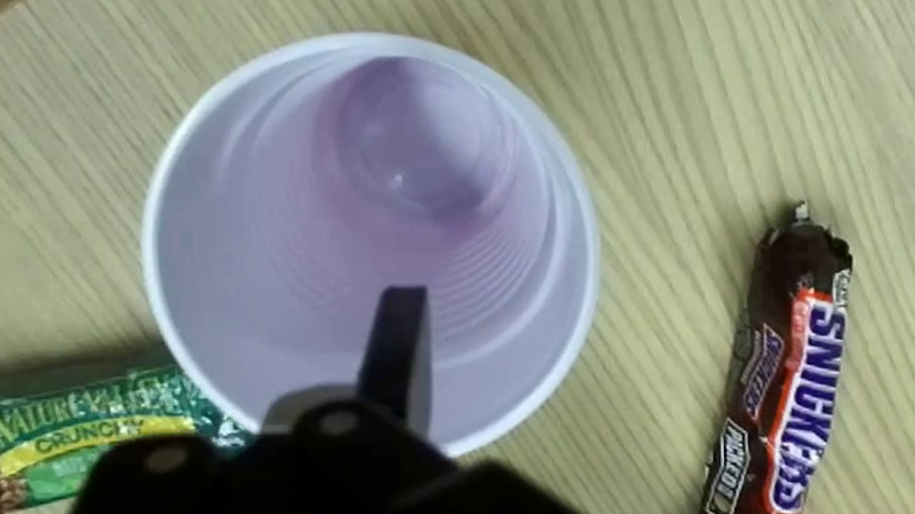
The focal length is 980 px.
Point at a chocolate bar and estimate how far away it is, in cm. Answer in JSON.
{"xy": [788, 343], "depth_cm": 29.7}
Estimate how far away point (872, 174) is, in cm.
31.4
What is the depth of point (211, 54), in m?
0.30
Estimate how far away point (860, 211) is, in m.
0.32
